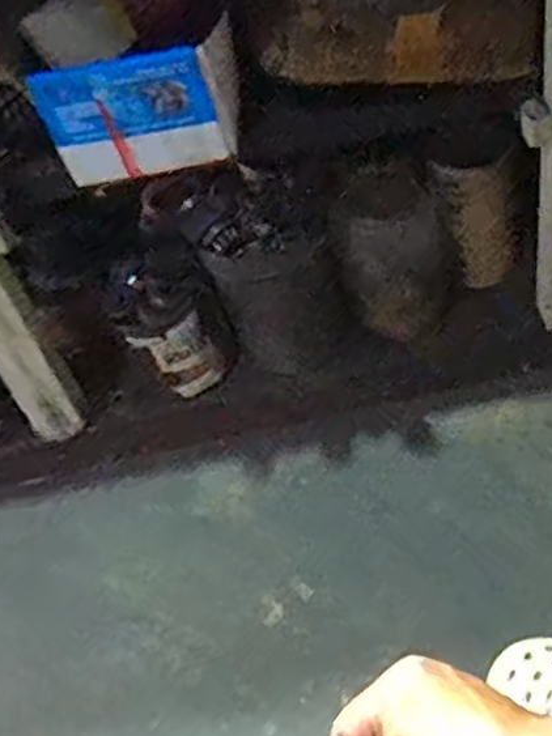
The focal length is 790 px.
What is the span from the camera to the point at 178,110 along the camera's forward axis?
854 mm

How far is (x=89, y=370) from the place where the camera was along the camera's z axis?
1.178m

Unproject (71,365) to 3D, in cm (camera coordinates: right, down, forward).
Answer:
(-27.7, -1.0, 117.4)

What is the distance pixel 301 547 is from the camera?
1.062 meters

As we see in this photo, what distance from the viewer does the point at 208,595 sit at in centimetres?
109.5

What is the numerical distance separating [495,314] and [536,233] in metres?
0.143

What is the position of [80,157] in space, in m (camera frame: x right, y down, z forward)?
(-0.211, -0.237, 0.898)

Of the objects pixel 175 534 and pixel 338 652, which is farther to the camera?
pixel 175 534

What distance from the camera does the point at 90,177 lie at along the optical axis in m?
0.921

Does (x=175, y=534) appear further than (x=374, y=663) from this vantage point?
Yes

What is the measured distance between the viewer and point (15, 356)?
1067 millimetres

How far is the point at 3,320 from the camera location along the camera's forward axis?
1.012 metres

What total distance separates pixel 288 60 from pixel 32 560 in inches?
31.46

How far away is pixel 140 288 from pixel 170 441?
0.262 m

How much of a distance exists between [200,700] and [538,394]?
0.596 metres

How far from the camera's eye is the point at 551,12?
2.556 ft

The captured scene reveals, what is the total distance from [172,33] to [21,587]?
0.779 meters

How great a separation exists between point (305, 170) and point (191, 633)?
0.618 metres

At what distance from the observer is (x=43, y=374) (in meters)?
1.090

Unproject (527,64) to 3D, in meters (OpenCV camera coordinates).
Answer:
(0.294, -0.355, 0.854)
